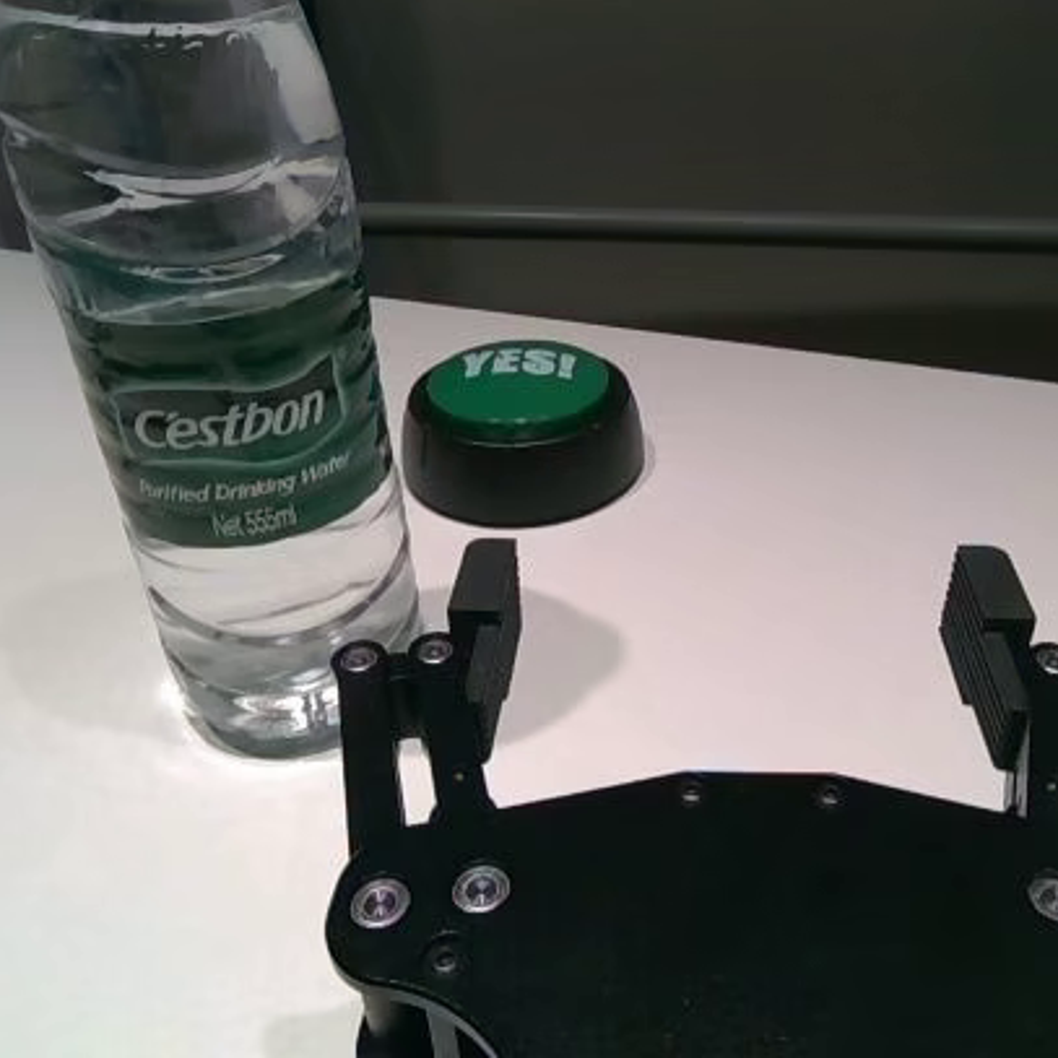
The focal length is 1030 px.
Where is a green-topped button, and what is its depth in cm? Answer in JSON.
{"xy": [523, 432], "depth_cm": 33.7}
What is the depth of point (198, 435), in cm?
20.4
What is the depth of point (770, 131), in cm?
81.3
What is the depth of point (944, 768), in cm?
26.4
